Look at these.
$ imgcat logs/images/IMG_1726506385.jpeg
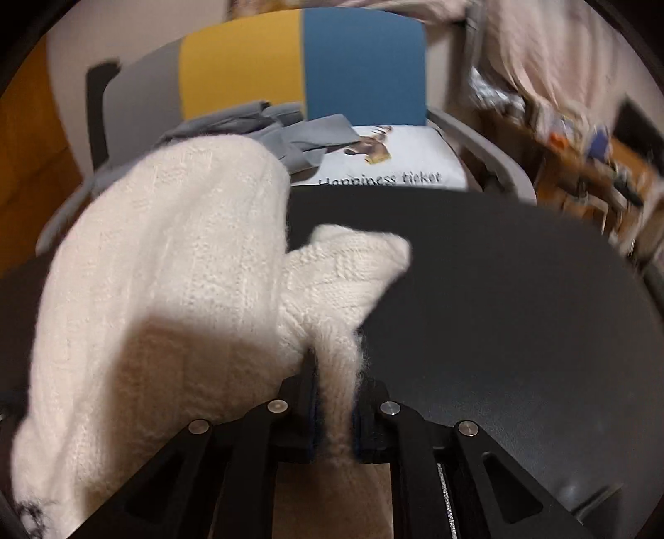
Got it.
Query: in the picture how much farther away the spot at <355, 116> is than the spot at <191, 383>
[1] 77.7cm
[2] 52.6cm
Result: 2
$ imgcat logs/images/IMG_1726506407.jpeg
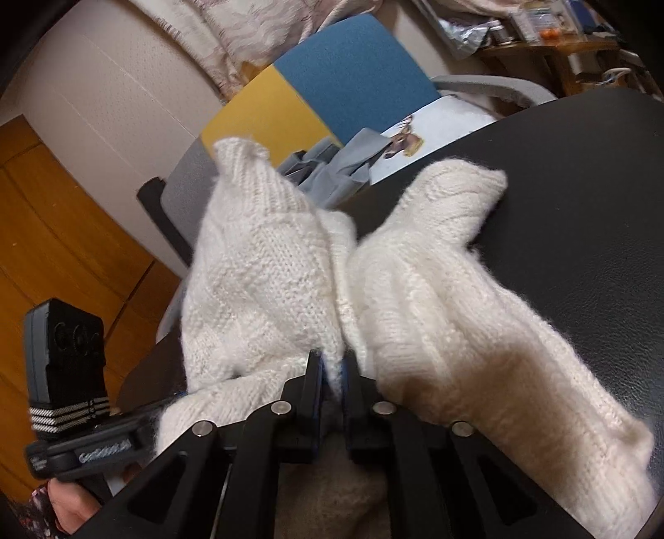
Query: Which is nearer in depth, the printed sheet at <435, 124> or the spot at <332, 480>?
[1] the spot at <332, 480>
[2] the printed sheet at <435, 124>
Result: 1
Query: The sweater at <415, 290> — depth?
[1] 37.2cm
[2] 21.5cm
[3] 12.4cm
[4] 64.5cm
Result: 3
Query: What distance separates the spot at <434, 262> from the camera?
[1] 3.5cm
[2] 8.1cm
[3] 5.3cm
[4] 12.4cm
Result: 4
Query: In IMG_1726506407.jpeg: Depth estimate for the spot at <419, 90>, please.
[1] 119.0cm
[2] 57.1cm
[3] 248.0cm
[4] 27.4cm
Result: 2
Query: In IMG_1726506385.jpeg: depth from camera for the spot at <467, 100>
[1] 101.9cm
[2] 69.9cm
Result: 2
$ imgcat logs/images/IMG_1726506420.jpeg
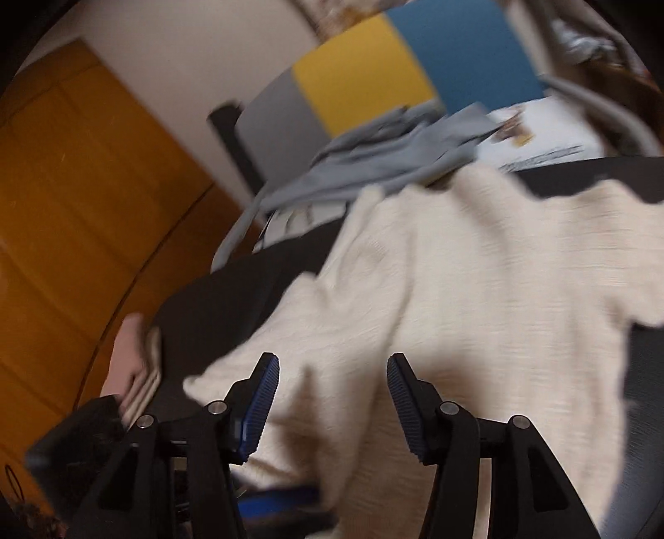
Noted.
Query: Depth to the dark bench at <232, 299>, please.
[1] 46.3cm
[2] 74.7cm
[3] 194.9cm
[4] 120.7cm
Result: 1
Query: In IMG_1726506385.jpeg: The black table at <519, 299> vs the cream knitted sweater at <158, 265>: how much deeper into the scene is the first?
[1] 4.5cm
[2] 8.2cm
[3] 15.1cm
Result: 2
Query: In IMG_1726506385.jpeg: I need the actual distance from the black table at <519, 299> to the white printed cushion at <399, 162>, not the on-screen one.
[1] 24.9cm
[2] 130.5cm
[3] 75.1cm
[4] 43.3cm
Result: 4
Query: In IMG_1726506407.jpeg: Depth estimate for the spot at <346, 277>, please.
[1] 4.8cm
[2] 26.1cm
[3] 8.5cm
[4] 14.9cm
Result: 4
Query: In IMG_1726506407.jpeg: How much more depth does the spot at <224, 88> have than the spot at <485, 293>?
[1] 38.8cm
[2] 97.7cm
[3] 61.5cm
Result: 3
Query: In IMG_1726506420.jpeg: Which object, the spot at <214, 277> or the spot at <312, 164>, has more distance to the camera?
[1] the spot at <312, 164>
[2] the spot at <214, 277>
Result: 1
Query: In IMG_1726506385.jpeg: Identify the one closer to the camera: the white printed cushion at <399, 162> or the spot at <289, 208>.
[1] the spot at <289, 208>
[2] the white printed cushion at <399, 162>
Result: 1
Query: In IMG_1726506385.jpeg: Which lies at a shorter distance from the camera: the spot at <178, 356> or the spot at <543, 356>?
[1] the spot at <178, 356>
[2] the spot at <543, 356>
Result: 1
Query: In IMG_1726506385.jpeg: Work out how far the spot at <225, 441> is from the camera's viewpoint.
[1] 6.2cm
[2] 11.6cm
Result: 1
